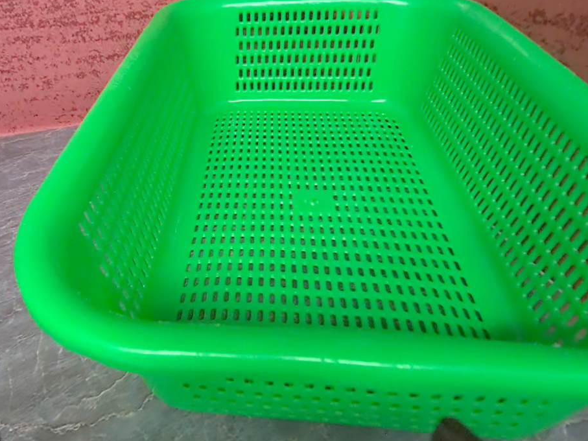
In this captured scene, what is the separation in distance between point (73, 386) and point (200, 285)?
0.285ft

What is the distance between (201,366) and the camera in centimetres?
12.4

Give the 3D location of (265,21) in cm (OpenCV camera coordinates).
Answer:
(-2.9, -17.3, 39.8)

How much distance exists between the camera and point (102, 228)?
193 mm

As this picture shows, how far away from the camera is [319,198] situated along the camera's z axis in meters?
0.333

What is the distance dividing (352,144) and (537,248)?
0.167 meters

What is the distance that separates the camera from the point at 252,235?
0.298 meters

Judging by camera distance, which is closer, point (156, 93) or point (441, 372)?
point (441, 372)

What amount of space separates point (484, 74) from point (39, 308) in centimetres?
30.9

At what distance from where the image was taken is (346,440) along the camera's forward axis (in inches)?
8.32

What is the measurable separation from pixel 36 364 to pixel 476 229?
0.920 ft

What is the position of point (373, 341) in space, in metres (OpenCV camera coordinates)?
(0.021, 0.031, 0.131)

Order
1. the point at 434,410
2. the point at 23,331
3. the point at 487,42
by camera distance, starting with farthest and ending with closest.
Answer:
the point at 487,42 → the point at 23,331 → the point at 434,410

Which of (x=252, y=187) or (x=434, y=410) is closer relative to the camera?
(x=434, y=410)

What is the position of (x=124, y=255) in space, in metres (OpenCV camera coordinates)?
(-0.087, 0.017, 0.212)

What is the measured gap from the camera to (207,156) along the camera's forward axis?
36.4 centimetres

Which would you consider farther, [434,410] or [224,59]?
[224,59]

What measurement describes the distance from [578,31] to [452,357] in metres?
0.275

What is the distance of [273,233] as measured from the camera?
0.983ft

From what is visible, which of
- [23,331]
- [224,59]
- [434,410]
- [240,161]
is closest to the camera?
[434,410]

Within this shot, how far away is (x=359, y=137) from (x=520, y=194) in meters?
0.150

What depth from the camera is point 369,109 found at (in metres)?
0.436

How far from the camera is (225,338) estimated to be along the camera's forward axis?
0.126m
